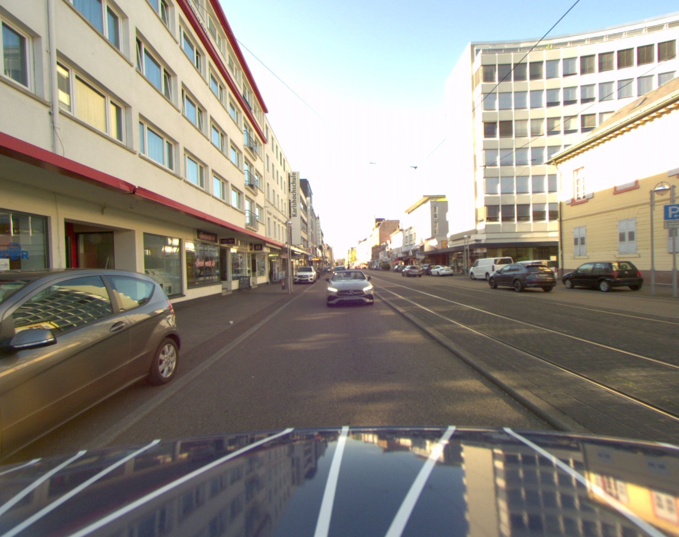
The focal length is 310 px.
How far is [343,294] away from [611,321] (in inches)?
315

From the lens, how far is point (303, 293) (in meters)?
19.8

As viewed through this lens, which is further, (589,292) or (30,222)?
(589,292)

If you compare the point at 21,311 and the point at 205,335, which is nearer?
the point at 21,311

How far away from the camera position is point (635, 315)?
905 cm

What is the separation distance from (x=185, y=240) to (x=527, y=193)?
36.3 meters

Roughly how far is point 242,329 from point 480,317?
6.72 meters

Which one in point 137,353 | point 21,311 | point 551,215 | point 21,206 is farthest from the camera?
point 551,215

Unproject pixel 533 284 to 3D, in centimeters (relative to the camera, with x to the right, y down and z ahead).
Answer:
(921, 75, 1471)

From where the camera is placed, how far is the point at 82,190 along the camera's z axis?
6.66 m

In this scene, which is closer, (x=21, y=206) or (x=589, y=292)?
(x=21, y=206)

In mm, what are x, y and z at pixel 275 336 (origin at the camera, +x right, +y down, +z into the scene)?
(-1588, 1691, 7879)

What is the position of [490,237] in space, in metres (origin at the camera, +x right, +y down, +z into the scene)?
(17.35, -3.49, 35.71)

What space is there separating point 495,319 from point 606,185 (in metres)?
17.2

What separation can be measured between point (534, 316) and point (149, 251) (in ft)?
46.8

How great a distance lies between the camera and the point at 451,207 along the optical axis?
45.4 m

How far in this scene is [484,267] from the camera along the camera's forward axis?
26718mm

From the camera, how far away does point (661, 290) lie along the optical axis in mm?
14444

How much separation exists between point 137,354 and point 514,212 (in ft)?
130

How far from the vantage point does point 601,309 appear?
1031 centimetres

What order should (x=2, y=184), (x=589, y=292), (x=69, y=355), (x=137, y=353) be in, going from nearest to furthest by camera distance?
1. (x=69, y=355)
2. (x=137, y=353)
3. (x=2, y=184)
4. (x=589, y=292)

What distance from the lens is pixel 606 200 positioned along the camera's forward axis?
749 inches

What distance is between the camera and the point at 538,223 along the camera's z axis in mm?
35250
